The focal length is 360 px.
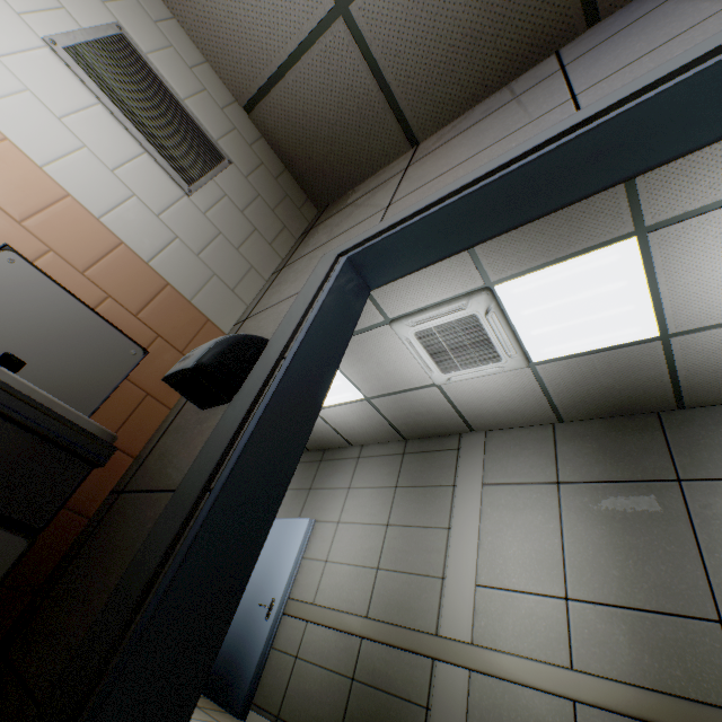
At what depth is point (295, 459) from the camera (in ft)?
3.78

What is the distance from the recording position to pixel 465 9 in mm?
1824

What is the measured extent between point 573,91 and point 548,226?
125 cm

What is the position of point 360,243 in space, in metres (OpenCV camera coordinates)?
(0.00, -0.52, 1.60)

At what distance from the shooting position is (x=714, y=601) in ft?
8.07

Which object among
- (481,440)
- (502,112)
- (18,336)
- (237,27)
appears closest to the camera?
(18,336)

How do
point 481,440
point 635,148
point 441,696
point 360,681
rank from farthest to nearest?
point 481,440
point 360,681
point 441,696
point 635,148

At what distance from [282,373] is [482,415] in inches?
138

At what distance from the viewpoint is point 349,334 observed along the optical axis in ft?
4.99

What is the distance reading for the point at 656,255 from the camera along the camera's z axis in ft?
7.96

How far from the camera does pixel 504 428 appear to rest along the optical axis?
4.29 metres

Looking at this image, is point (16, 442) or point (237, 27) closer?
point (16, 442)

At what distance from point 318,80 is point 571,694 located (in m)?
4.43

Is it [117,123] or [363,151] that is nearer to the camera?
[117,123]

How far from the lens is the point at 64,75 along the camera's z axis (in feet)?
5.34

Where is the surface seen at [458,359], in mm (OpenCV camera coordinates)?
(967, -17, 3578)

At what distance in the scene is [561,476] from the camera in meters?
3.59

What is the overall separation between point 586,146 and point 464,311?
2058mm

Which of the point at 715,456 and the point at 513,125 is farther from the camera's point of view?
the point at 715,456

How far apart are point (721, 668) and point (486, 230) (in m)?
3.14

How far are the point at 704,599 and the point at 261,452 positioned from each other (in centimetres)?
333

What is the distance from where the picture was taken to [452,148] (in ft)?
5.87

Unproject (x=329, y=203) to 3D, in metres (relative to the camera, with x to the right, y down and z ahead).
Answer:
(-0.24, -1.22, 2.80)
